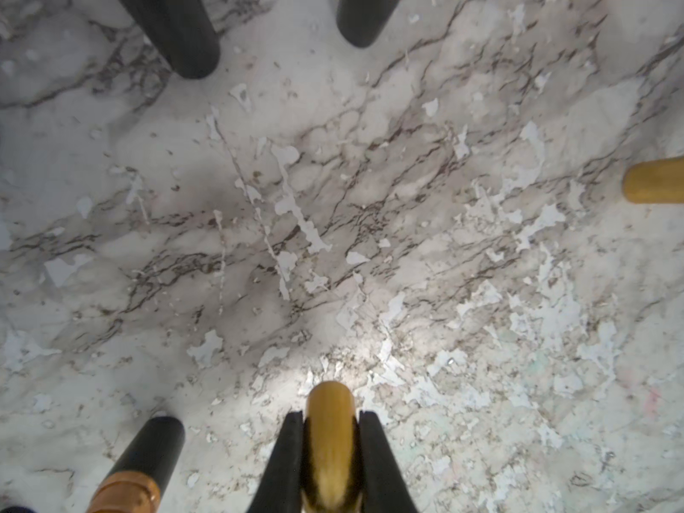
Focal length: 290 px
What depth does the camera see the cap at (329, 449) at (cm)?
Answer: about 7.5 cm
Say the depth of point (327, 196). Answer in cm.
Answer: about 11.8 cm
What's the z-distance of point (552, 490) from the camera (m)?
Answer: about 0.161 m
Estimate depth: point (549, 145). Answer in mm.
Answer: about 133 mm
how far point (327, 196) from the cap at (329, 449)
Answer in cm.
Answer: about 8.3 cm
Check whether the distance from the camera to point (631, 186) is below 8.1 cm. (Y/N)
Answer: N
